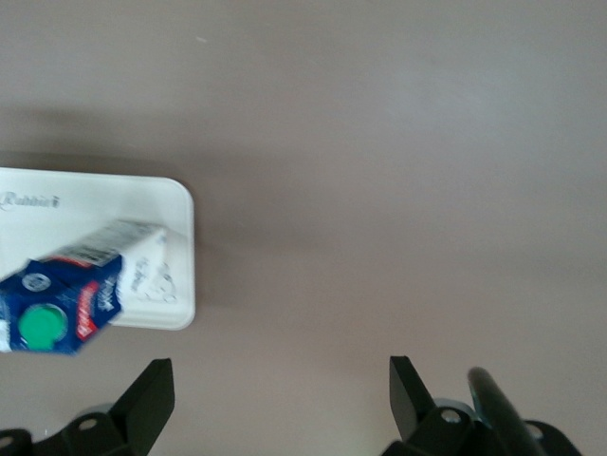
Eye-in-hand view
Q: depth of the surface at (277, 26)
Measure in millimetres.
A: 429
Q: Estimate the distance between the camera and the surface at (170, 103). Measure in millimetres.
A: 459
Q: So how far away from us is the surface at (516, 59) in this picture in millimetres?
A: 424
Q: What is the direct line distance between the surface at (187, 329) and the surface at (266, 261) in millimetres?
A: 164
Q: From this vantage point, how far off is the surface at (266, 261) in millimetres?
A: 510
